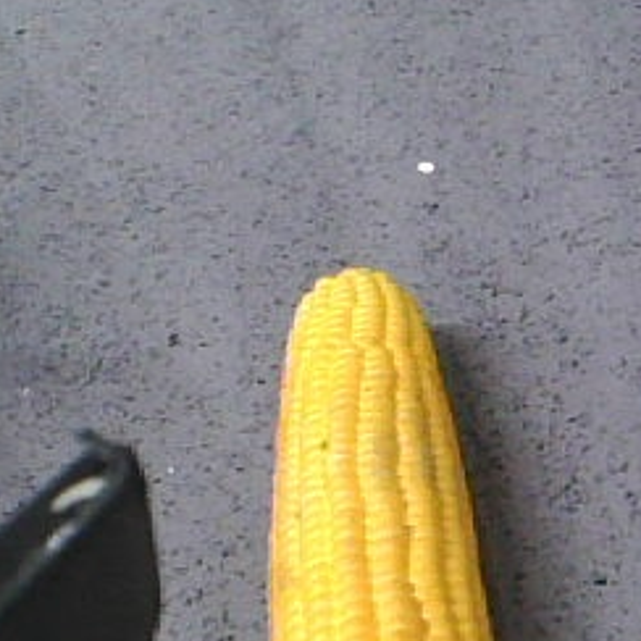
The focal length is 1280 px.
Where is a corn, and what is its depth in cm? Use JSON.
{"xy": [382, 581], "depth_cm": 27.7}
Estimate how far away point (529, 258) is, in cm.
42.2
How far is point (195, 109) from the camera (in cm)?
52.7
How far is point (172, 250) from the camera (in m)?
0.46
